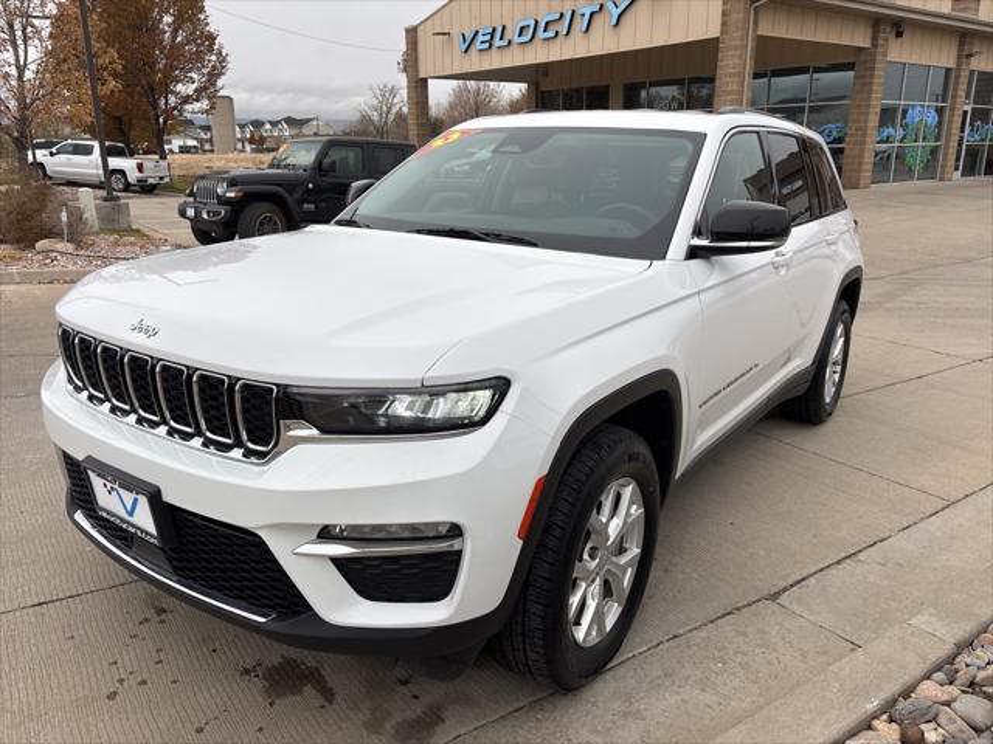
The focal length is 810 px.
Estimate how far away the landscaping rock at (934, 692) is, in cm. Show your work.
Endpoints: (916, 687), (956, 698)
Actual size ≈ 13.5 cm
Size in the image = √((956 - 916)² + (698 - 687)²) = 41 px
Depth = focal length · actual size / size in the image = 810 · 13.5 / 41 = 266.7 cm
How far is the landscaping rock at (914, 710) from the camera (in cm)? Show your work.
Endpoints: (891, 710), (938, 710)
Actual size ≈ 14.8 cm
Size in the image = 938 - 891 = 47 px
Depth = focal length · actual size / size in the image = 810 · 14.8 / 47 = 255.1 cm
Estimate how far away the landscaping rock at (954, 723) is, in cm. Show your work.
Endpoints: (938, 710), (968, 741)
Actual size ≈ 13.2 cm
Size in the image = √((968 - 938)² + (741 - 710)²) = 43 px
Depth = focal length · actual size / size in the image = 810 · 13.2 / 43 = 248.7 cm
